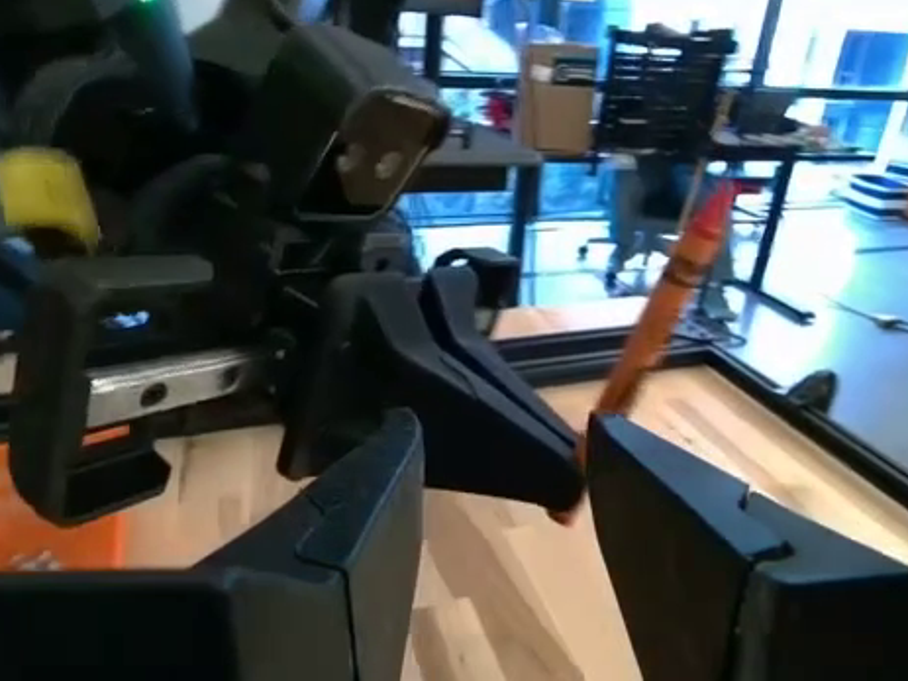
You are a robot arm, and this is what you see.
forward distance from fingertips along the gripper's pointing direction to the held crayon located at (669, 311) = 4.4 centimeters
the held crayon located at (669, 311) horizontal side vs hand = Right
